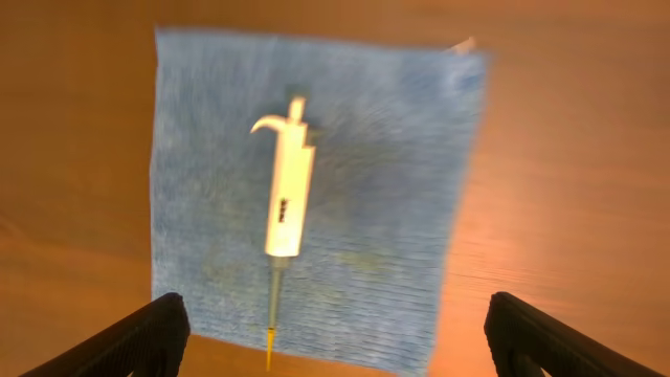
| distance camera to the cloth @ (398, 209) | 31cm |
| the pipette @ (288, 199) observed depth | 30cm |
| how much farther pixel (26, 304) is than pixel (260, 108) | 6cm |
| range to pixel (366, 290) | 33cm |
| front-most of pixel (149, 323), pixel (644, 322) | pixel (149, 323) |
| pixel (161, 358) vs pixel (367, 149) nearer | pixel (161, 358) |
